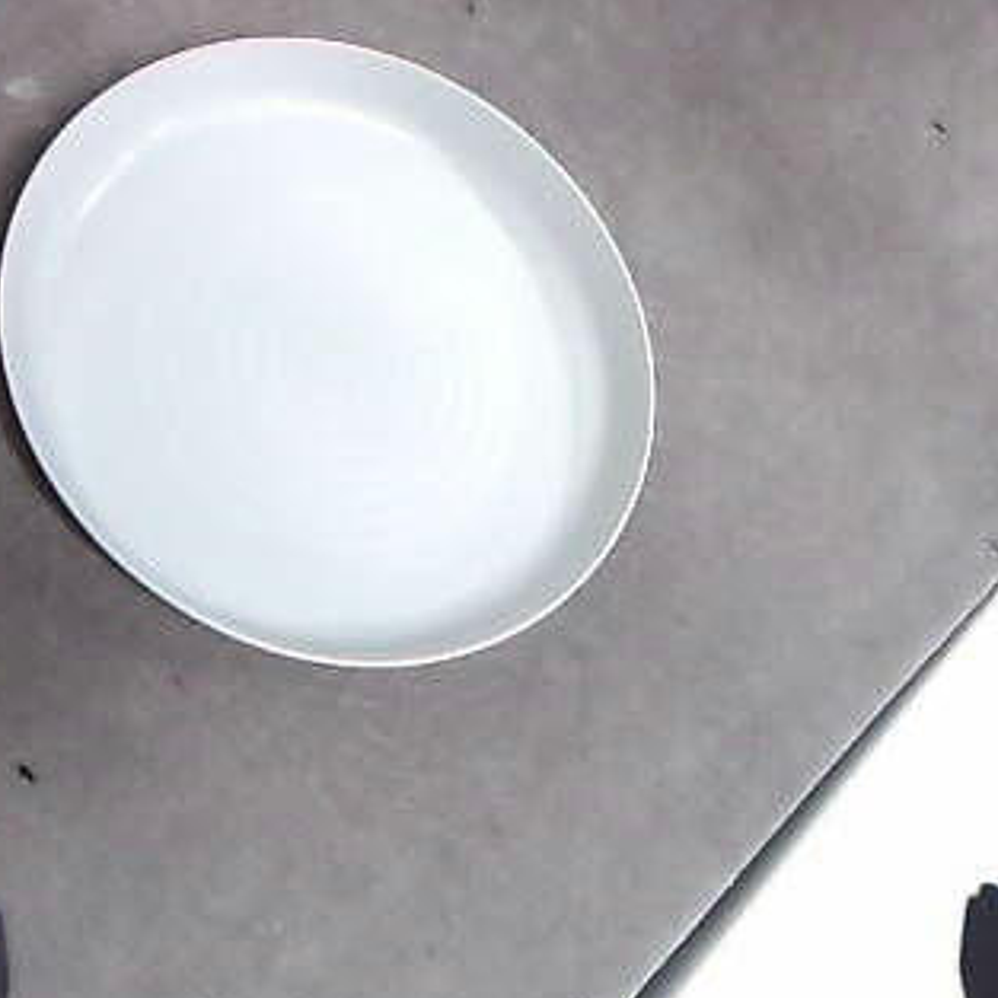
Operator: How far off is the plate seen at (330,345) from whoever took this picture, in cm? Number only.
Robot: 41.5
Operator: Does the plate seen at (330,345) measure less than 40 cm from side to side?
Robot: Yep
